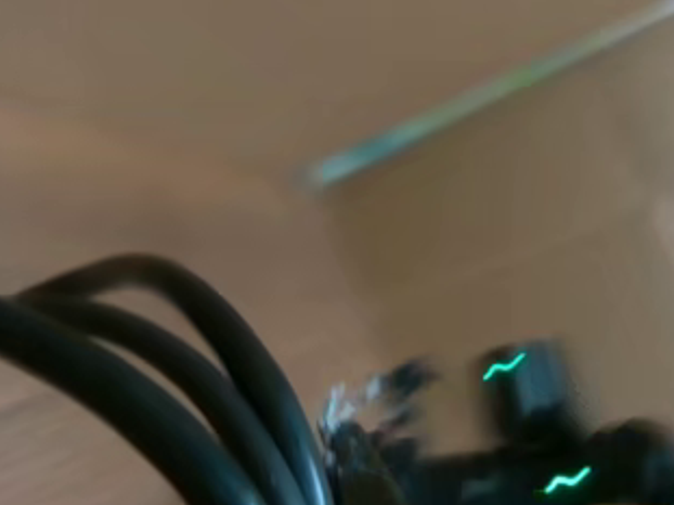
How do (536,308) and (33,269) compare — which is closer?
(33,269)

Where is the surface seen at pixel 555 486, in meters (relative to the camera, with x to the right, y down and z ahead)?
(0.144, 0.153, 0.478)

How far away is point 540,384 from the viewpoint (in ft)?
1.679

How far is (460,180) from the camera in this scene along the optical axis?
999 millimetres

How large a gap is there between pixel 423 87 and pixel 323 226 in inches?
10.66

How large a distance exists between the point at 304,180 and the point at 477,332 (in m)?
0.330

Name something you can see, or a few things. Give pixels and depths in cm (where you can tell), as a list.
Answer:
- cardboard wall (278, 5): 59.7 cm
- bunched cables (172, 350)

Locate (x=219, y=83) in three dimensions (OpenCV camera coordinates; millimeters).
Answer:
(-117, -170, 694)

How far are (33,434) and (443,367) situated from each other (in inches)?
24.54

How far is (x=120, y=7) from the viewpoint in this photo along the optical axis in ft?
1.743

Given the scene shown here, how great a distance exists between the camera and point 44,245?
55.7 cm

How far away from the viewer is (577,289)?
92.1 centimetres

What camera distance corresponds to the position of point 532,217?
0.951 m

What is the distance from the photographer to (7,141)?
0.564 metres

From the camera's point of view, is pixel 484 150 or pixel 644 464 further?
pixel 484 150

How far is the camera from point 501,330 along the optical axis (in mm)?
961

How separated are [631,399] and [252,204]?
0.527 m

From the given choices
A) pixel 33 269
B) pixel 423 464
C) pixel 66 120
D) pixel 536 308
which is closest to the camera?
pixel 423 464
